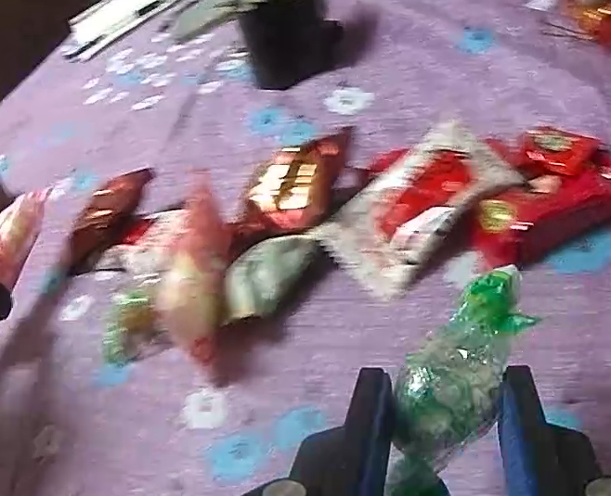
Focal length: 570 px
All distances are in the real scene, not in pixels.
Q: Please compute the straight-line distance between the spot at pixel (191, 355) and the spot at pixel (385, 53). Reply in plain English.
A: The spot at pixel (385, 53) lies at a distance from the spot at pixel (191, 355) of about 21.7 cm.
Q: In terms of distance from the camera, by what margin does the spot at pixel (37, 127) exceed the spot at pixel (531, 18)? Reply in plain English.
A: The range offset of the spot at pixel (37, 127) beyond the spot at pixel (531, 18) is 21.8 cm.
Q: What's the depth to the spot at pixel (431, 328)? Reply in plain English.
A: From where the picture was taken, the spot at pixel (431, 328) is about 19.4 cm away.
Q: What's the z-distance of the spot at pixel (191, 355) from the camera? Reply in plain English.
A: The spot at pixel (191, 355) has a depth from the camera of 21.0 cm.
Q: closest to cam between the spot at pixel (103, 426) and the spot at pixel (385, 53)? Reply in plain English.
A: Depth-wise, of the spot at pixel (103, 426) and the spot at pixel (385, 53), the nearer is the spot at pixel (103, 426).
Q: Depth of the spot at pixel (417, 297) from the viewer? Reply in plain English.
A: The spot at pixel (417, 297) appears at a camera distance of 20.6 cm.
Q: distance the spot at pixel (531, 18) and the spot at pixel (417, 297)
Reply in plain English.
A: The distance separating the spot at pixel (531, 18) and the spot at pixel (417, 297) is roughly 20.2 cm.
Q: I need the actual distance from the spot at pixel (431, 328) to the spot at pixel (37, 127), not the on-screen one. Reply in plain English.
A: The straight-line distance between the spot at pixel (431, 328) and the spot at pixel (37, 127) is 47.4 cm.
